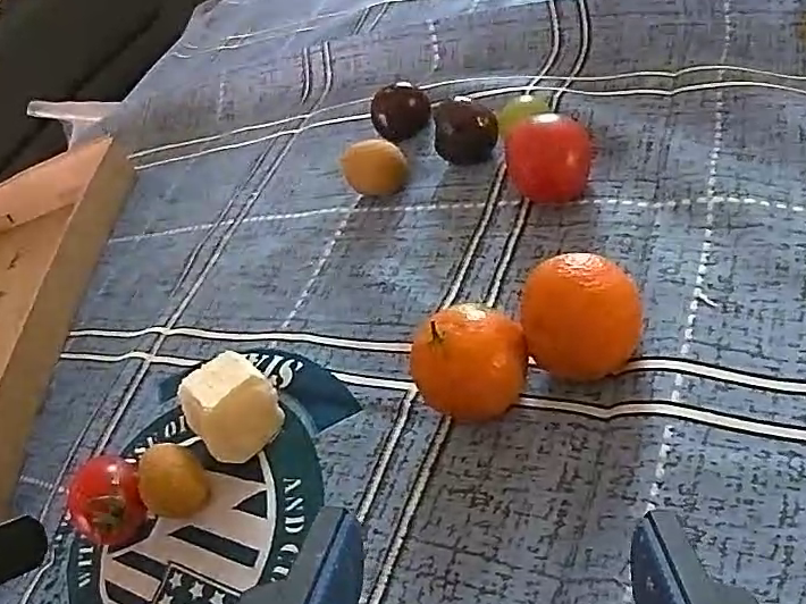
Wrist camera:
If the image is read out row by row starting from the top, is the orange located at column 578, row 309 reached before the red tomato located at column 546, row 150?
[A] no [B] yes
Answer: A
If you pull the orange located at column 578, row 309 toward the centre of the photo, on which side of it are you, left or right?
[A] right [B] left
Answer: B
